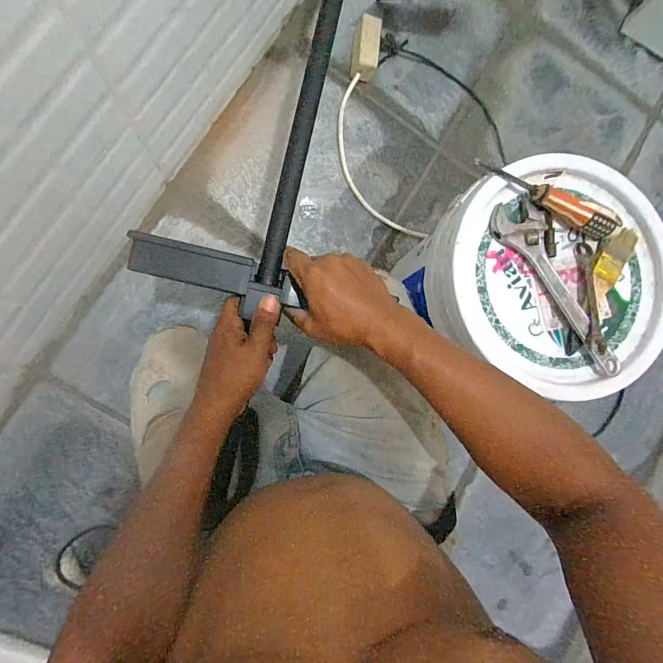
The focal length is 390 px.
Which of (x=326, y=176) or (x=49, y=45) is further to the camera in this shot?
(x=326, y=176)

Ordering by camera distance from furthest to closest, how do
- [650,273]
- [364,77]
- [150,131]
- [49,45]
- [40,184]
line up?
[364,77] → [150,131] → [650,273] → [40,184] → [49,45]

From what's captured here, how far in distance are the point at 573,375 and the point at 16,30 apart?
2.164 ft

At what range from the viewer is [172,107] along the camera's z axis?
0.58 m

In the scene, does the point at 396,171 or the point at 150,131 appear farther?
the point at 396,171

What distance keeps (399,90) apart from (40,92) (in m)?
0.67

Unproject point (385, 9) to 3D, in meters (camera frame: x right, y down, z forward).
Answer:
(0.113, -0.679, 0.796)

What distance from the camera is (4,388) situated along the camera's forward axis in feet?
1.98

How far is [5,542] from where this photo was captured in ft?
2.12

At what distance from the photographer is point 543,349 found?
1.592ft

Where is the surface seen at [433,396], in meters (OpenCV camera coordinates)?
(0.091, 0.057, 0.357)

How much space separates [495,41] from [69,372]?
108.4 centimetres

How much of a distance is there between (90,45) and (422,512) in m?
0.61

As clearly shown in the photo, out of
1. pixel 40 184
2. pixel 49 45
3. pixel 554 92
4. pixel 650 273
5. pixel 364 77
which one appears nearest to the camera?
pixel 49 45

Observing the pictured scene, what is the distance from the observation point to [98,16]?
0.38 meters

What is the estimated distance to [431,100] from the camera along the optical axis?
0.81 metres

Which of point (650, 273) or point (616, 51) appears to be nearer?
point (650, 273)

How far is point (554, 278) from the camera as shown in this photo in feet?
1.56

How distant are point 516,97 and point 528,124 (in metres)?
0.06

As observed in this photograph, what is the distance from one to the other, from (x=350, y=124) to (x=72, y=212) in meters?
0.53

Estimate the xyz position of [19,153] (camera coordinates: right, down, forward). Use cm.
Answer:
(-31.9, -18.3, 38.4)

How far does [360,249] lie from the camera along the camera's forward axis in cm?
78.2

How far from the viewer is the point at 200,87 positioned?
24.15 inches
